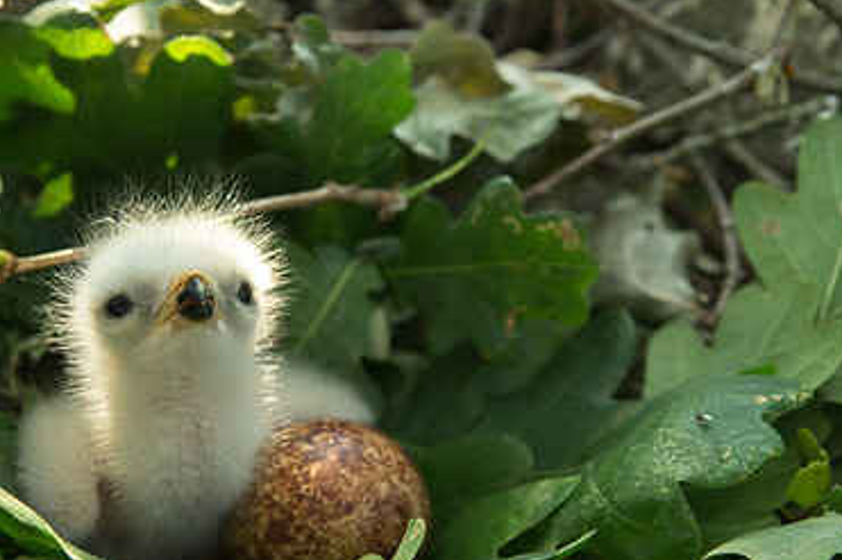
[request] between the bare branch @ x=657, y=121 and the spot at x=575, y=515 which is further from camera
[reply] That's the bare branch @ x=657, y=121.
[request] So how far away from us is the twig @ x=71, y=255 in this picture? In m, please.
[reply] It's about 0.434 meters away.
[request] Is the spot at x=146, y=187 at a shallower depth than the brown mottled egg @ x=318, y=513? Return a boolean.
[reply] false
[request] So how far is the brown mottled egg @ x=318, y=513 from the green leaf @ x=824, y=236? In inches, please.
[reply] It's about 6.7 inches.
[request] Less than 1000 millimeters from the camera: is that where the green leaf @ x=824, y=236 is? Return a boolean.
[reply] true
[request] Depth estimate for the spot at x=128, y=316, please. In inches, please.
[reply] The depth is 17.3 inches.
